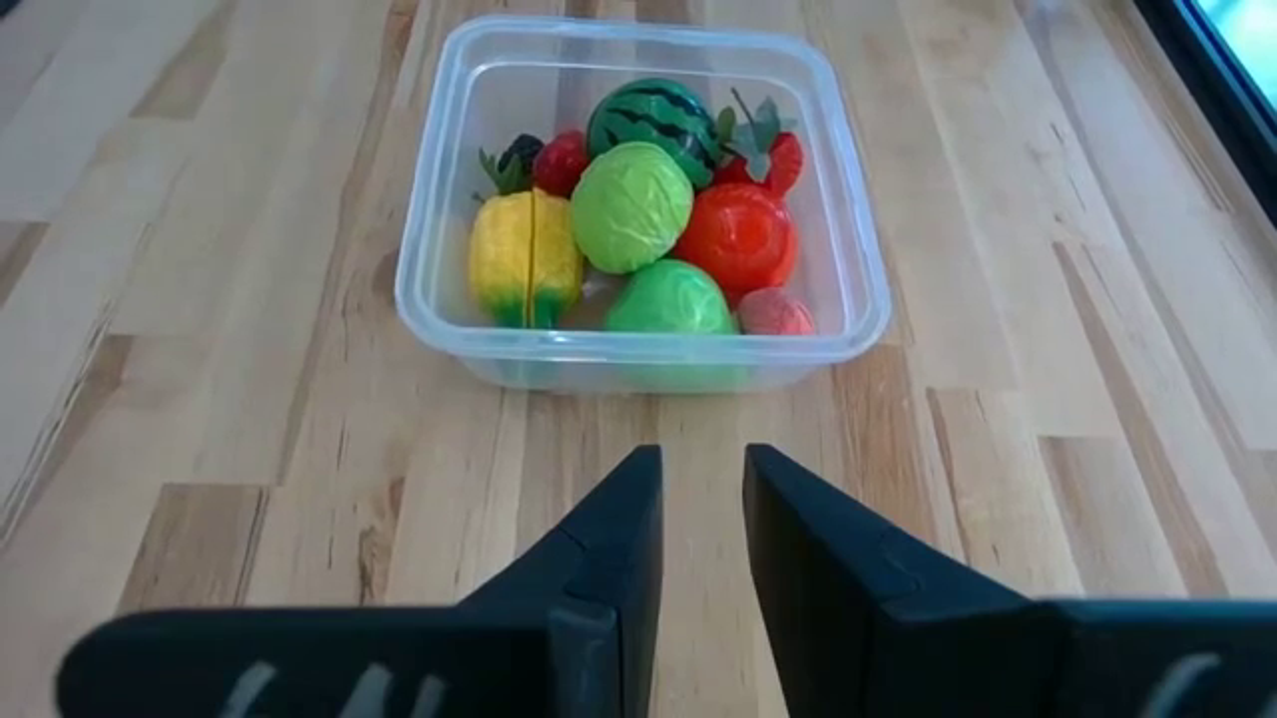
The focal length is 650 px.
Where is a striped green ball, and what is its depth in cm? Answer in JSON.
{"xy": [649, 108], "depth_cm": 27.5}
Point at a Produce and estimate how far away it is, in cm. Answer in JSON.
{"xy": [633, 206], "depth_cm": 24.3}
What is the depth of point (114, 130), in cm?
32.6
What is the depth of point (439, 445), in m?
0.262
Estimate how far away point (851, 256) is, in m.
0.250
